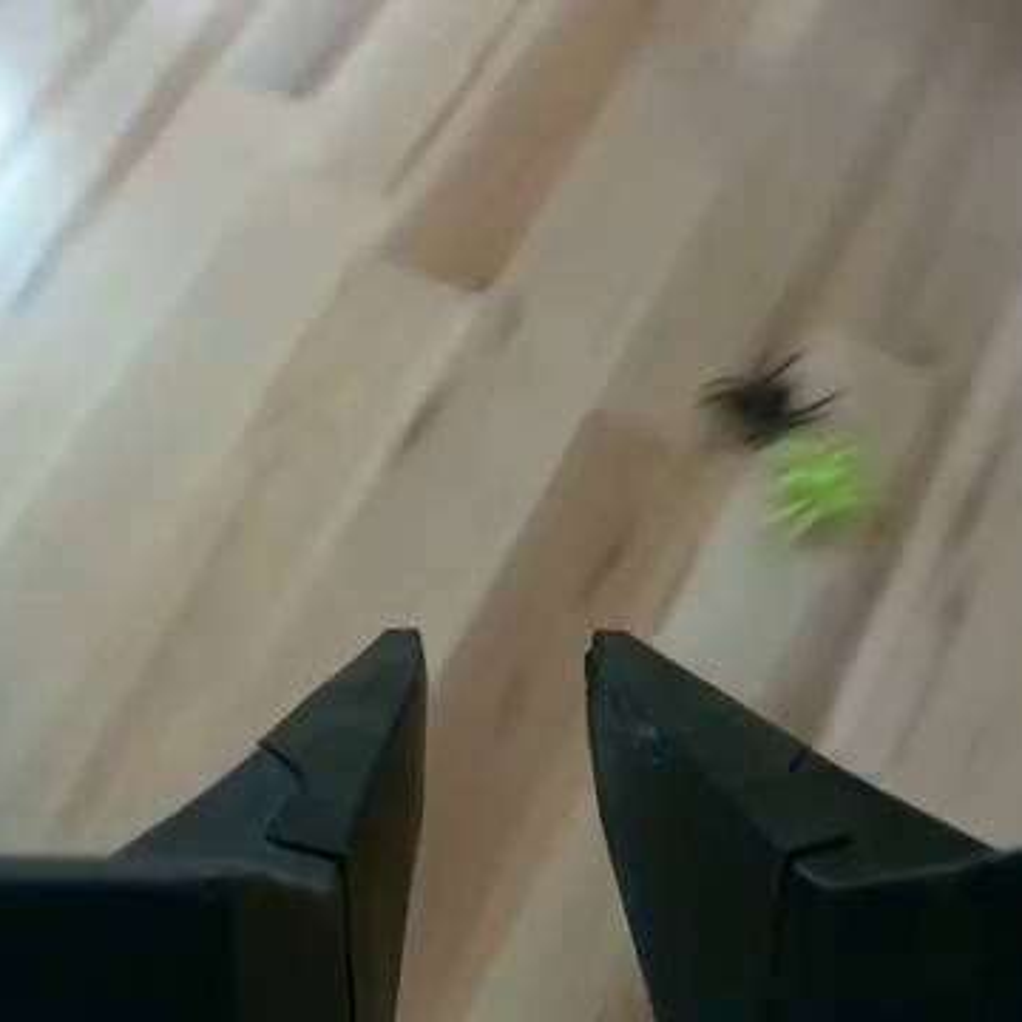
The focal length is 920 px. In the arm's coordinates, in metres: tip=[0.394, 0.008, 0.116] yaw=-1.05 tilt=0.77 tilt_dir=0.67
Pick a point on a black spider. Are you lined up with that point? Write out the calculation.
Black spider: pixel (750, 398)
Going straight down, the gripper lands at: (547, 803)
Error right in the picture ~ 0.061 m
Error up in the picture ~ 0.104 m
Picture right, in the arm's axes = (cos(yaw), sin(yaw)) = (cos(-1.05), sin(-1.05)) = (0.498, -0.867)
Picture up, in the arm's axes = (-sin(yaw), cos(yaw)) = (0.867, 0.498)
Move = error right * picture right + error up * picture up = 0.061 * (0.498, -0.867) + 0.104 * (0.867, 0.498) = (0.121, -0.001) m
Goal = tip + move = (0.394, 0.008) + (0.121, -0.001) = (0.515, 0.007) m
Distance to move = sqrt(0.121**2 + (-0.001)**2) = 0.121 m
Lined up (within 0.02 m)? 0.121 >= 0.02, so no
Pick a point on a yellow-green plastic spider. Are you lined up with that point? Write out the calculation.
Yellow-green plastic spider: pixel (827, 495)
Going straight down, the gripper lands at: (547, 803)
Error right in the picture ~ 0.076 m
Error up in the picture ~ 0.075 m
Picture right, in the arm's axes = (cos(yaw), sin(yaw)) = (cos(-1.05), sin(-1.05)) = (0.498, -0.867)
Picture up, in the arm's axes = (-sin(yaw), cos(yaw)) = (0.867, 0.498)
Move = error right * picture right + error up * picture up = 0.076 * (0.498, -0.867) + 0.075 * (0.867, 0.498) = (0.103, -0.029) m
Goal = tip + move = (0.394, 0.008) + (0.103, -0.029) = (0.497, -0.021) m
Distance to move = sqrt(0.103**2 + (-0.029)**2) = 0.107 m
Lined up (within 0.02 m)? 0.107 >= 0.02, so no
